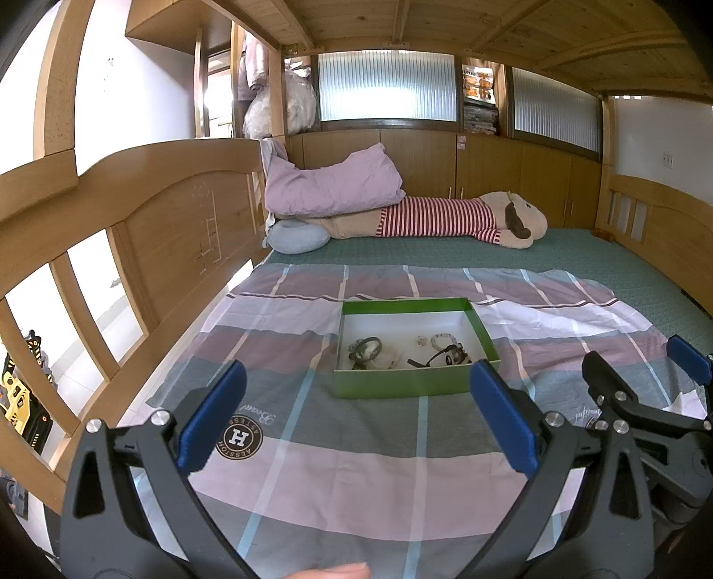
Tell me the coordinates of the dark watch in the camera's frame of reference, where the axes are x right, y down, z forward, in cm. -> 1.9, 11.8, 50.5
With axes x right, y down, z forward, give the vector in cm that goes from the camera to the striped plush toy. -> 37.5, -26.3, 110.4
